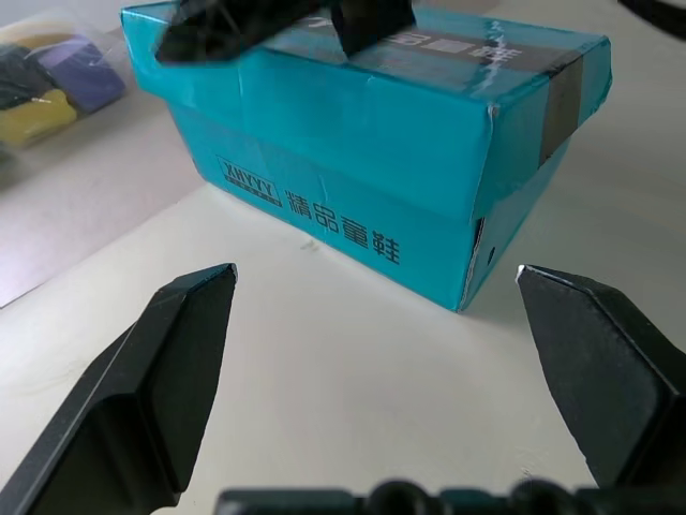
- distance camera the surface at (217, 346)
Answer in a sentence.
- The depth is 90 mm.
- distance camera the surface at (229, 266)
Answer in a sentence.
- The depth is 105 mm.
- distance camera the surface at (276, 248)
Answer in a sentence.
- The depth is 274 mm.
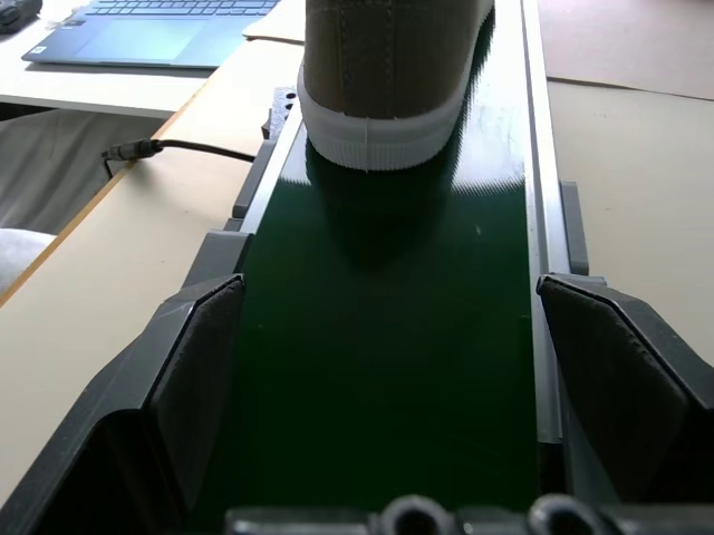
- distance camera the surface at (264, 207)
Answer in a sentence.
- The depth is 143 mm.
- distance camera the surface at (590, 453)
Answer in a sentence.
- The depth is 83 mm.
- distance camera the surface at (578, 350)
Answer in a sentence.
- The depth is 85 mm.
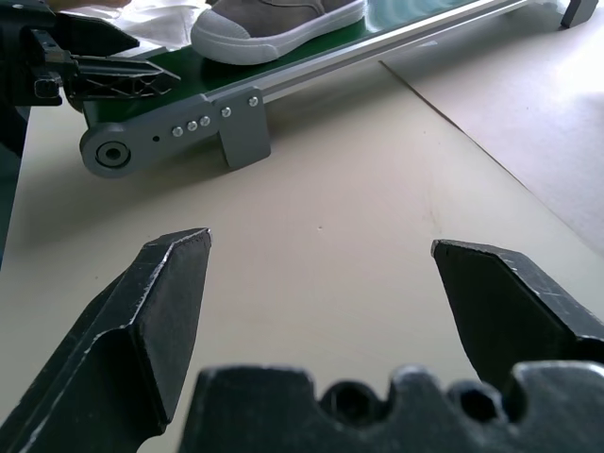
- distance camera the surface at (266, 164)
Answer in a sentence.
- The depth is 330 mm.
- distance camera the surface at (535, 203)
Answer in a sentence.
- The depth is 281 mm.
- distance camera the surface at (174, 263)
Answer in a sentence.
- The depth is 75 mm.
